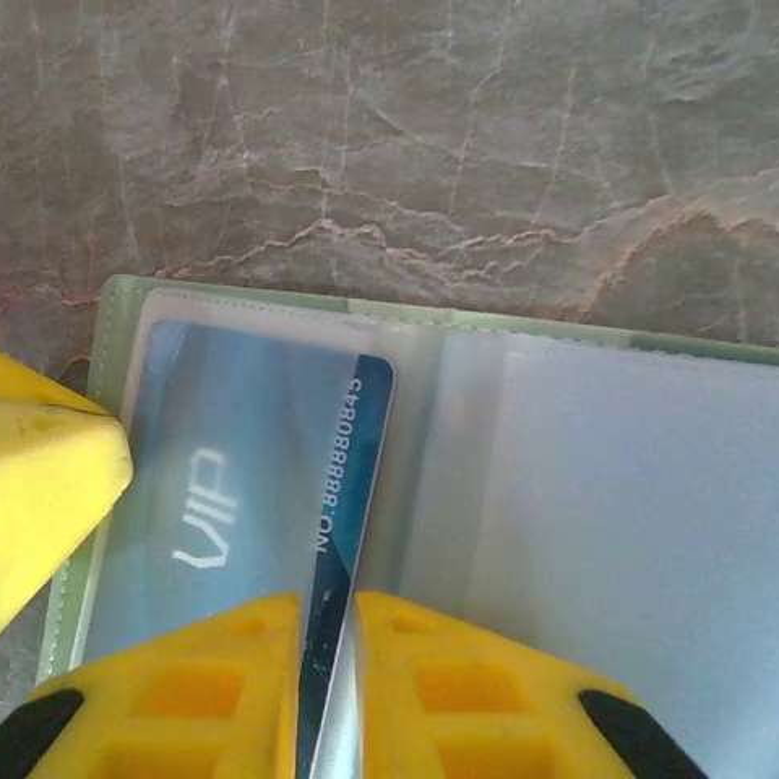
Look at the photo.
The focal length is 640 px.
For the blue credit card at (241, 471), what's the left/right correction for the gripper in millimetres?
left by 16 mm
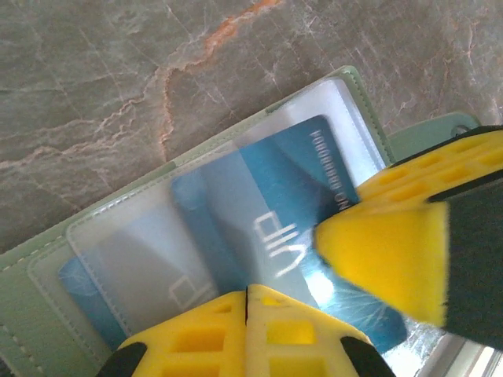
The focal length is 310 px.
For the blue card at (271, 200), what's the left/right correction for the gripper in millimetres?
right by 6 mm
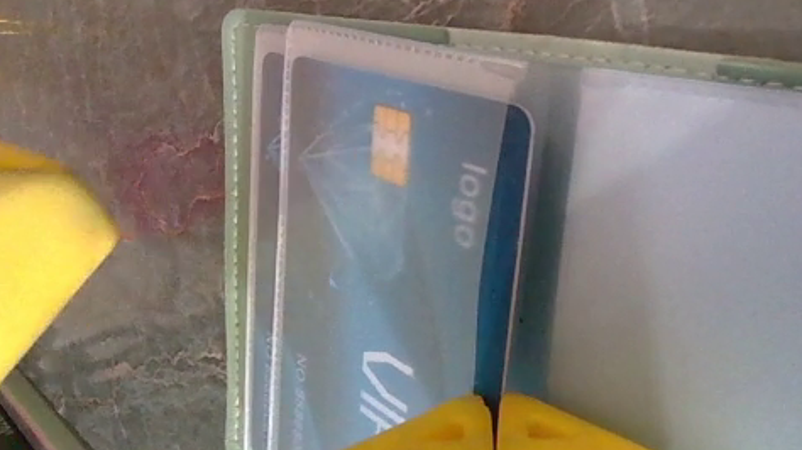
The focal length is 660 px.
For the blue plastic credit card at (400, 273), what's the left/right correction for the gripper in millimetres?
left by 17 mm
